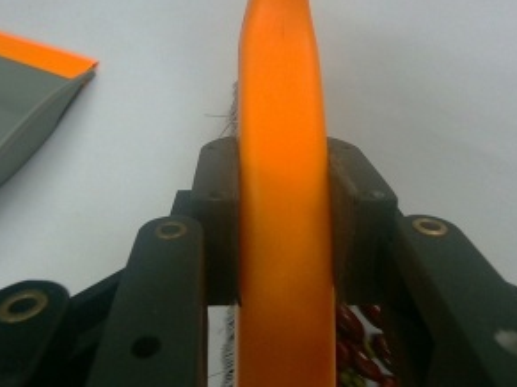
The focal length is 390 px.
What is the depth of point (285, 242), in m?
0.085
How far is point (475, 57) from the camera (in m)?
0.162
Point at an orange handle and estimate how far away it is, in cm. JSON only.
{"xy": [286, 311], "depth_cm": 8.2}
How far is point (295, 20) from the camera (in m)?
0.089
